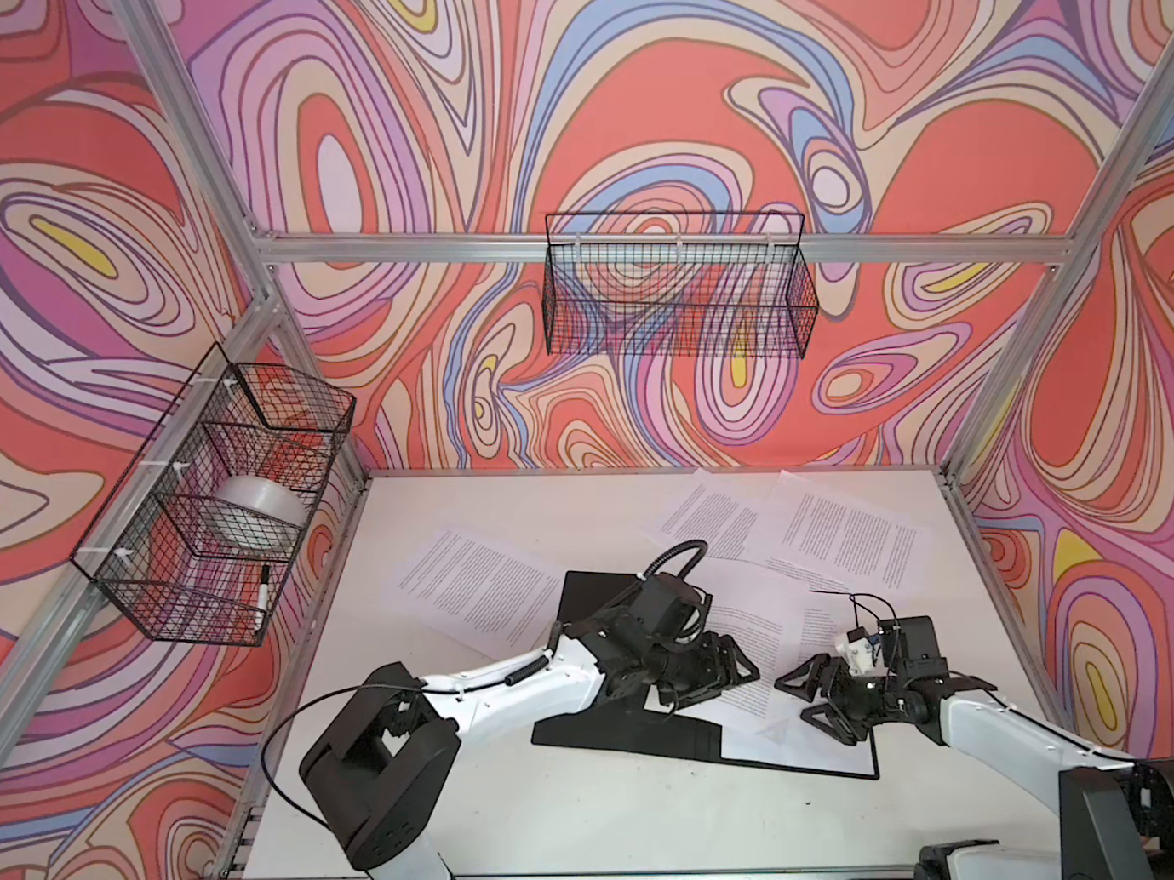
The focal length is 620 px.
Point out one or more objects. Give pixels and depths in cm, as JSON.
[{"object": "white tape roll", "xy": [250, 516], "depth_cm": 71.3}]
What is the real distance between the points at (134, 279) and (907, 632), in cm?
98.0
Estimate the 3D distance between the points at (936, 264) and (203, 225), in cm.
105.7
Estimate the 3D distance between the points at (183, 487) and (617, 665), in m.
0.56
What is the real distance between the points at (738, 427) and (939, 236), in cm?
44.7
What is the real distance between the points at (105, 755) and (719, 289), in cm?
99.8
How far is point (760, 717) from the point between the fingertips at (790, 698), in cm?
5.1
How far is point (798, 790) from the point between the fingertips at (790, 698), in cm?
12.2
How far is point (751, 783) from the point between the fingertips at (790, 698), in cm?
12.9
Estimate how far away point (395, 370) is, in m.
1.10
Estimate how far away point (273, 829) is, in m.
0.82
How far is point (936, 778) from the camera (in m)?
0.86
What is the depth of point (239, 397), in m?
0.84
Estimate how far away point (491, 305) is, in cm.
101.2
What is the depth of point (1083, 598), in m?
0.94
